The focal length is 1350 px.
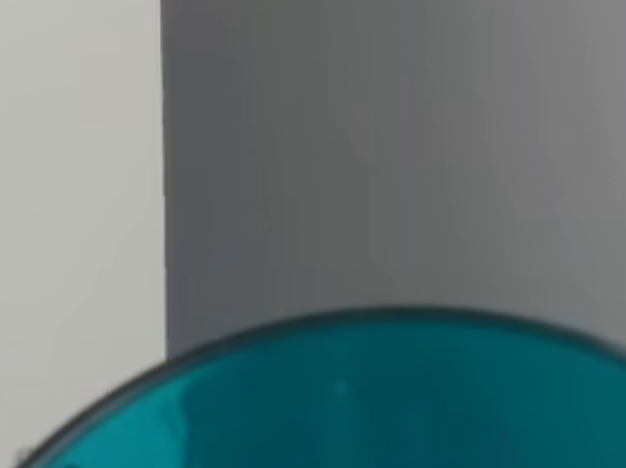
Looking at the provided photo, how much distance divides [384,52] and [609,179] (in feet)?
0.326

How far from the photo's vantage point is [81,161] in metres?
0.347

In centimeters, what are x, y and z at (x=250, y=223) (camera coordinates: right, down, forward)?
(-2.4, -0.4, 52.5)

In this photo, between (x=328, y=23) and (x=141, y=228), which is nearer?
(x=141, y=228)

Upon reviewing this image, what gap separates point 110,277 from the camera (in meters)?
0.352

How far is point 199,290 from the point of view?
53.7cm

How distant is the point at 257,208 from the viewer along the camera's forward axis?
524 mm

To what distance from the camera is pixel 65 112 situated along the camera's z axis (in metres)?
0.343

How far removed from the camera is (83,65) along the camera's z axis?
34.9 centimetres

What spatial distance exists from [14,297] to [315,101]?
0.685ft

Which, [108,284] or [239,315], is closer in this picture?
[108,284]

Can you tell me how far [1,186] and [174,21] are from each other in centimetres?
23.7

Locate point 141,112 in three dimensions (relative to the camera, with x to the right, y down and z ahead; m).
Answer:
(-0.046, -0.033, 0.365)

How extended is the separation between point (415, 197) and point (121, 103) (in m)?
0.156

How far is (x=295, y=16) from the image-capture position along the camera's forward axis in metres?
0.520

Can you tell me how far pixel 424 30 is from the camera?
48.9 cm

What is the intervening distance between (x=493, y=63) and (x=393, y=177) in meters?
0.055

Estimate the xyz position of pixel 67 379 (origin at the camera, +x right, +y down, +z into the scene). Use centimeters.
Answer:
(-6.1, 3.6, 34.0)

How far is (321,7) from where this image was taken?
513 mm

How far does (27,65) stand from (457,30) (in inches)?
7.63
